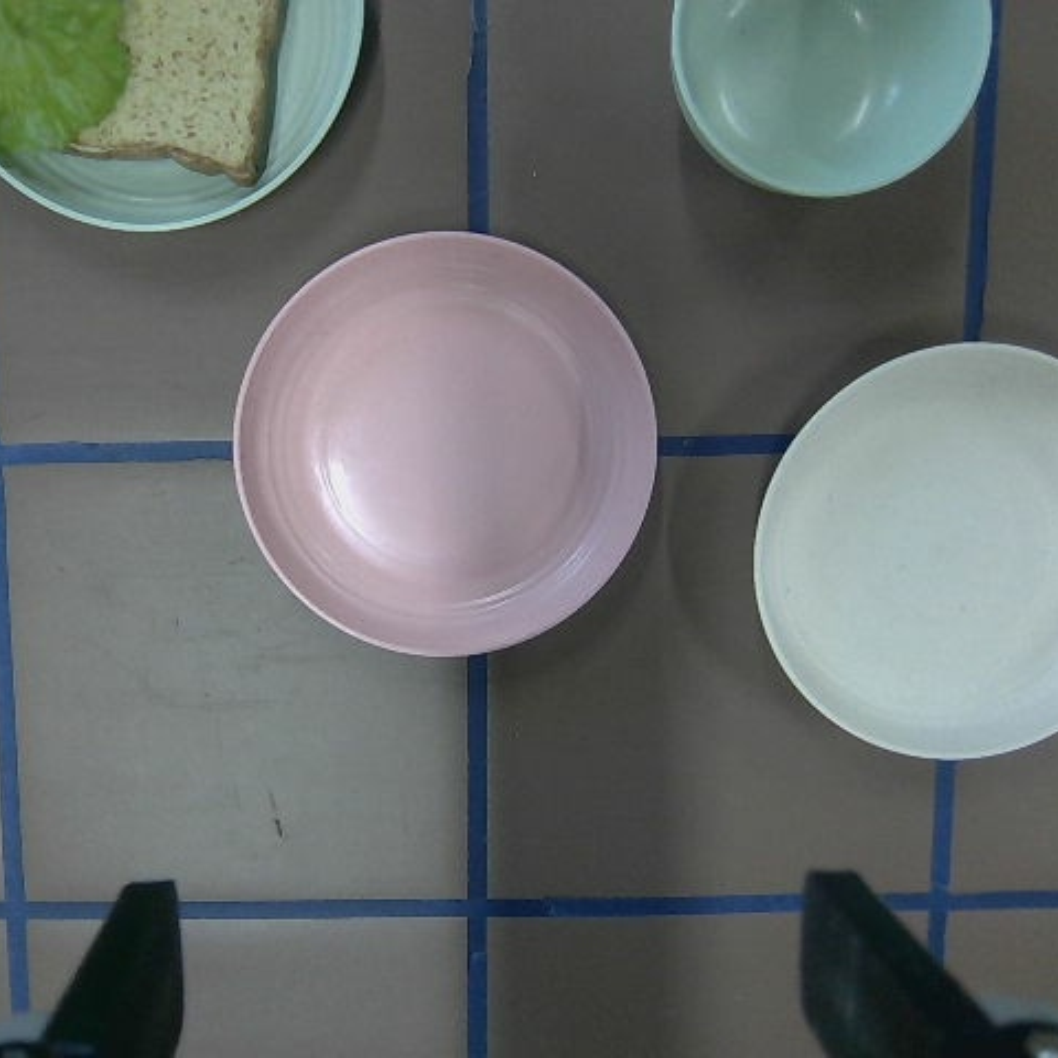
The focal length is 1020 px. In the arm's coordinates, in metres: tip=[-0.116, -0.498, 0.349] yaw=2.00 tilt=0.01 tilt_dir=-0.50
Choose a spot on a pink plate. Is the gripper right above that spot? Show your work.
Pink plate: at (446, 439)
Spot straight below the gripper: (435, 567)
Error right in the image ≈ 0.005 m
Error up in the image ≈ 0.065 m
Image right, in the arm's axes = (cos(yaw), sin(yaw)) = (cos(2.00), sin(2.00)) = (-0.416, 0.909)
Image up, in the arm's axes = (-sin(yaw), cos(yaw)) = (-0.909, -0.416)
Move = error right × image right + error up × image up = 0.005 × (-0.416, 0.909) + 0.065 × (-0.909, -0.416) = (-0.061, -0.022) m
New position = tip + move = (-0.116, -0.498) + (-0.061, -0.022) = (-0.177, -0.520) m
Length of the move = √((-0.061)² + (-0.022)²) = 0.065 m
Lined up (within 0.02 m)? 0.065 ≥ 0.02, so no
